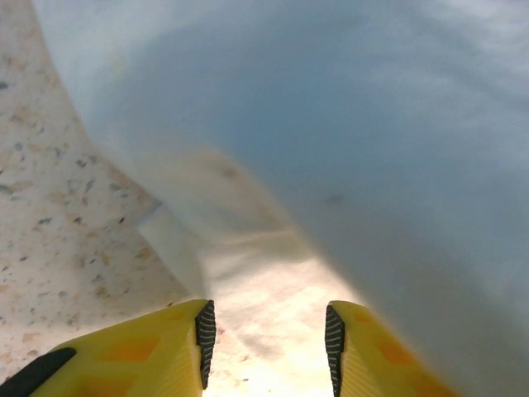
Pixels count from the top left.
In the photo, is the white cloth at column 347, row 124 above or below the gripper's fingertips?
above

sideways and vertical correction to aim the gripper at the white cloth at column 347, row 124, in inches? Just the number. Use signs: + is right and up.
[+1.0, +1.8]

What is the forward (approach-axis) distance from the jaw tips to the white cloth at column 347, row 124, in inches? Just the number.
1.5

